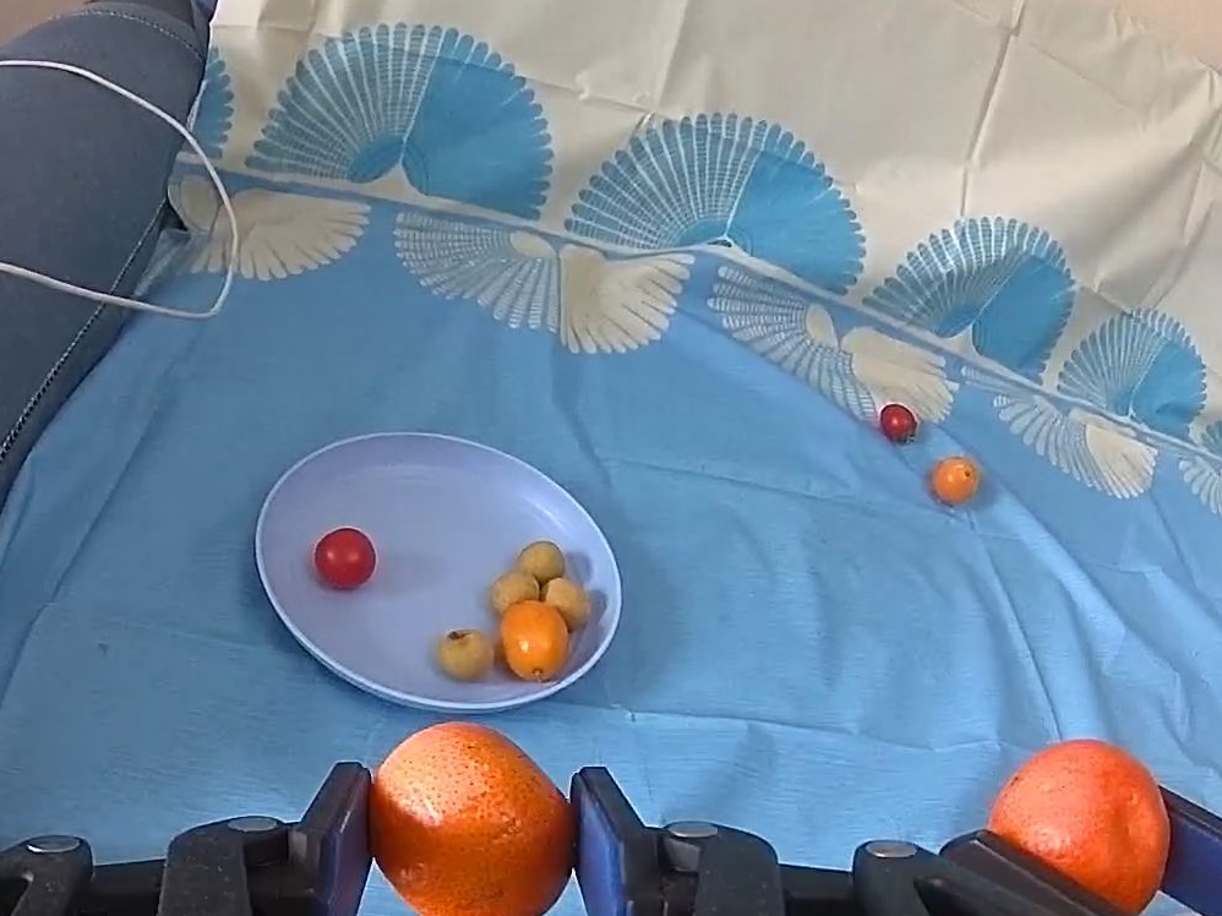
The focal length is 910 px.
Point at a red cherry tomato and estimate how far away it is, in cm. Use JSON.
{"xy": [344, 557], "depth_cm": 45.0}
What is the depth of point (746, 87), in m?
0.68
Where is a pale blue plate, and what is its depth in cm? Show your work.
Position in the image: (405, 508)
Opposite edges: (255, 550), (620, 596)
Apparent size = √((620 - 255)² + (596 - 550)²) = 368 px
Physical size ≈ 19.2 cm
Depth = focal length · physical size / apparent size = 910 · 19.2 / 368 = 47.5 cm
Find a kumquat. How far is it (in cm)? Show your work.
Position in the image: (536, 637)
Opposite edges: (531, 681), (537, 600)
Apparent size = √((537 - 531)² + (681 - 600)²) = 81 px
Physical size ≈ 4.0 cm
Depth = focal length · physical size / apparent size = 910 · 4.0 / 81 = 44.9 cm
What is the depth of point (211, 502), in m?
0.48
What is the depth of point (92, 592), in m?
0.42
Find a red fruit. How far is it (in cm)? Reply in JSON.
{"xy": [898, 420], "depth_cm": 66.8}
